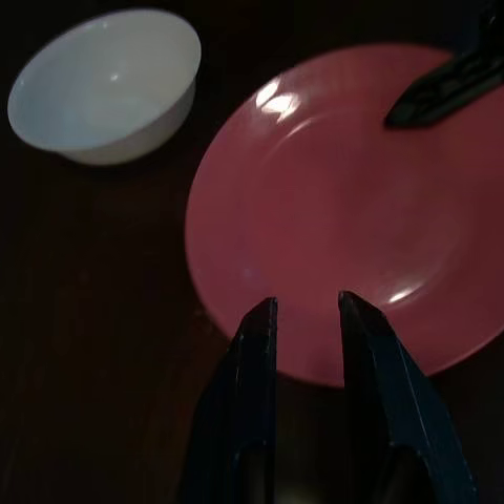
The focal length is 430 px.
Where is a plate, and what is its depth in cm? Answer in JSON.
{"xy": [315, 202], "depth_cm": 27.1}
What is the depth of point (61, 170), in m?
0.359
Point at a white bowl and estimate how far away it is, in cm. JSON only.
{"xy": [105, 93], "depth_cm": 37.5}
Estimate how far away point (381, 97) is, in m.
0.279
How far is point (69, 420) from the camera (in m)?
0.255
